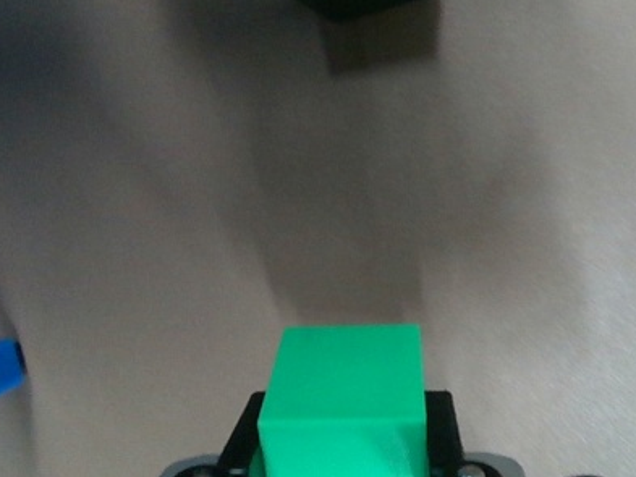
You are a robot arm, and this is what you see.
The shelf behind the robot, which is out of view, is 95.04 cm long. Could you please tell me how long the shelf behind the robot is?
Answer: The shelf behind the robot is 95.04 cm long.
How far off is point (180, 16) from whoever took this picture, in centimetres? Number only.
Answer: 21.4
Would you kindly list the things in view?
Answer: Green block, blue object, dark object, black gripper fingers, greyish surface.
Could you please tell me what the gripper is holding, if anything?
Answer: A green block.
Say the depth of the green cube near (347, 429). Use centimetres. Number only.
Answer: 12.8
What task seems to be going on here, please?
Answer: Picking up or moving a block.
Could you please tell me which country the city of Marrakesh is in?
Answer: Marrakesh is in Morocco.
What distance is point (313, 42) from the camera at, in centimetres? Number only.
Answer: 20.2
